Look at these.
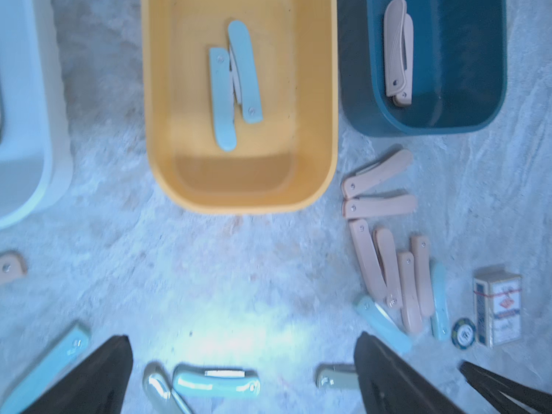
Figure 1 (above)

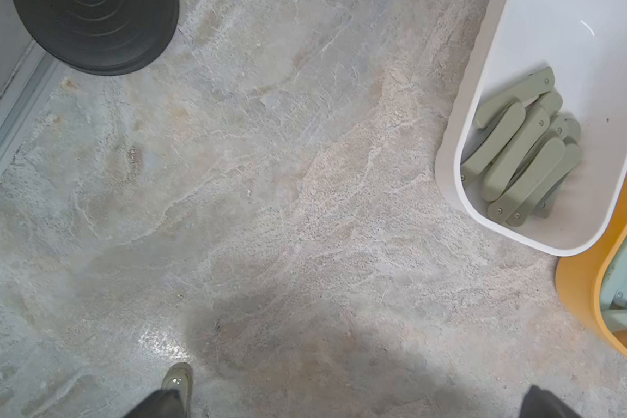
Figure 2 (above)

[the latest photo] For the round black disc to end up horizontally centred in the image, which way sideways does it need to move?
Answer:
Right.
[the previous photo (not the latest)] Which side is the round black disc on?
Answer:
Right.
